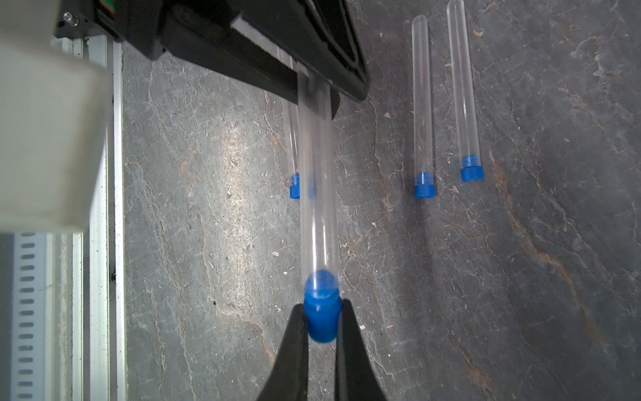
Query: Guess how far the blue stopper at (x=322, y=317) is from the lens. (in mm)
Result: 85 millimeters
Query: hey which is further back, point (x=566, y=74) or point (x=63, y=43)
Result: point (x=63, y=43)
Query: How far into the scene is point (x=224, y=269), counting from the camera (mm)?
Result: 220 millimeters
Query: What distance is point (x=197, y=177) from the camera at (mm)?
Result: 229 millimeters
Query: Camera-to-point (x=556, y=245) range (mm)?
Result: 195 millimeters
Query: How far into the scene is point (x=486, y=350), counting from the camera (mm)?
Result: 194 millimeters
